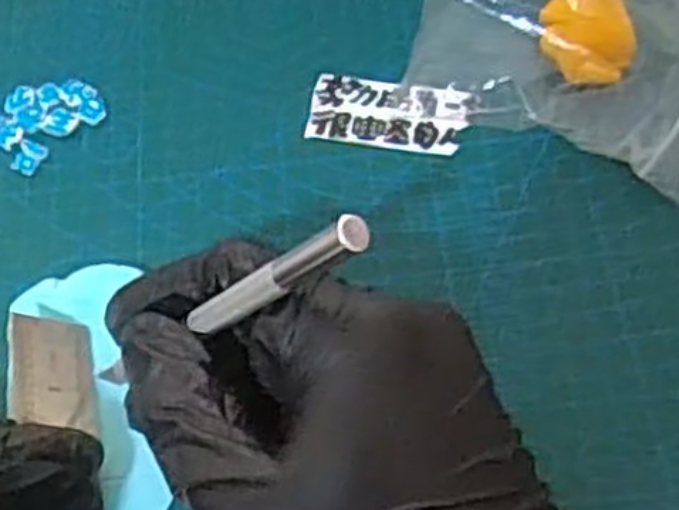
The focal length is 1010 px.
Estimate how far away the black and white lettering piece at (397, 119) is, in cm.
35.6
